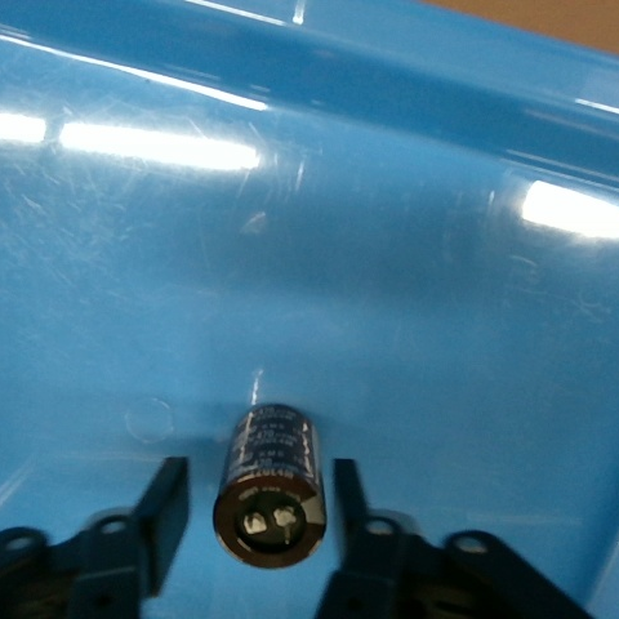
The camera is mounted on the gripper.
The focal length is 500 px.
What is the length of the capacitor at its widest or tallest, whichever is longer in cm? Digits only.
4.9
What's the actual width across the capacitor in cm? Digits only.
2.7
